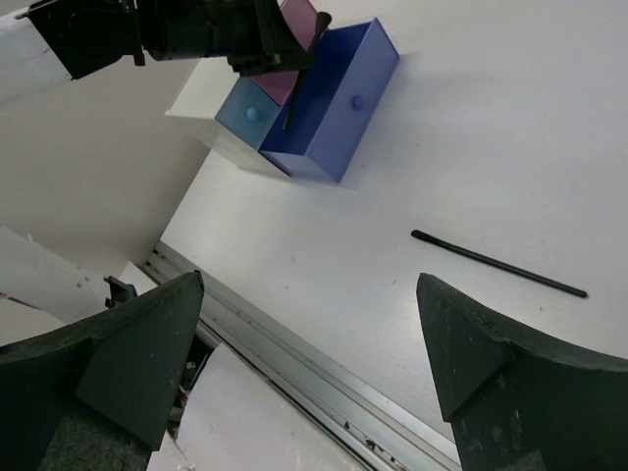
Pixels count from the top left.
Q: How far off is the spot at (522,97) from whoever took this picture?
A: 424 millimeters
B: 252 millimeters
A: A
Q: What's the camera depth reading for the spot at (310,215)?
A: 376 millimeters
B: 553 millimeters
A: B
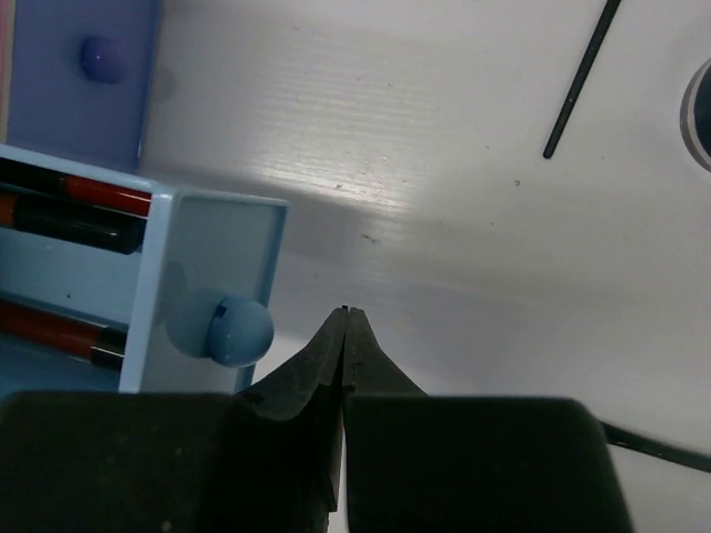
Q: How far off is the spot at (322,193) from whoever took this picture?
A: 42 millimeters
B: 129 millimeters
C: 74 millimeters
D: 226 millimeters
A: D
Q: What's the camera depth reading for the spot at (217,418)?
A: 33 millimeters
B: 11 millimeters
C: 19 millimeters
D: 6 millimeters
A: A
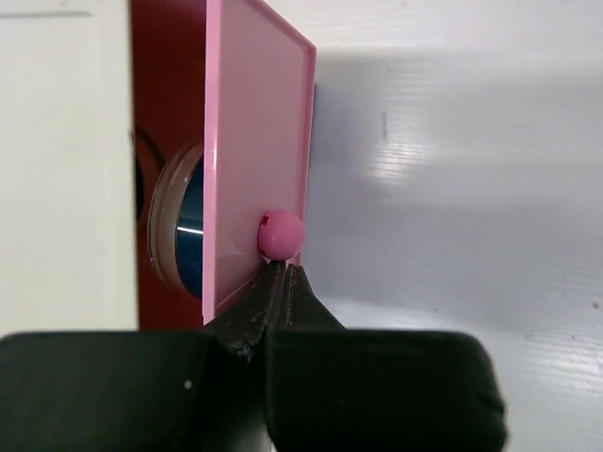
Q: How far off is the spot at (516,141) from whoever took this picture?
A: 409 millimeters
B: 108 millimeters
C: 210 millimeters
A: C
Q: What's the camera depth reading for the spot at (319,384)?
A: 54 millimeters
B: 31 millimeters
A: B
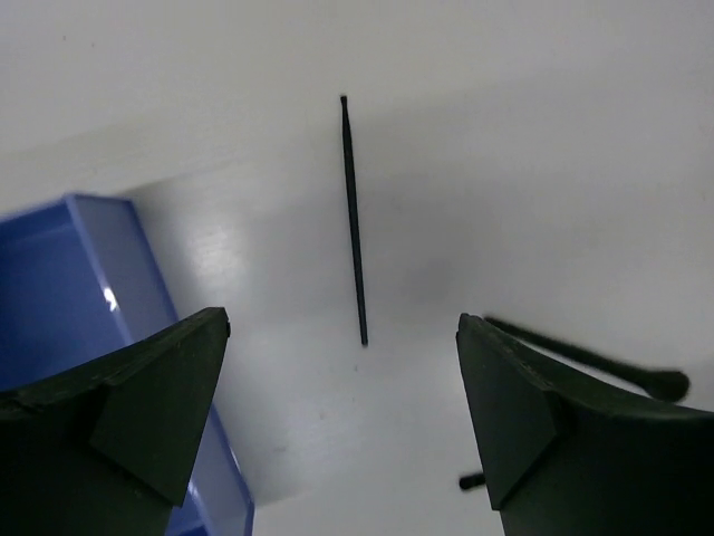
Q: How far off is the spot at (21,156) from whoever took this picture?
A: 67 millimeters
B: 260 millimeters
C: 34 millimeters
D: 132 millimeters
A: B
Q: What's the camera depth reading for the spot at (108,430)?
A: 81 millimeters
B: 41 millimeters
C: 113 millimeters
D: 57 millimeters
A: A
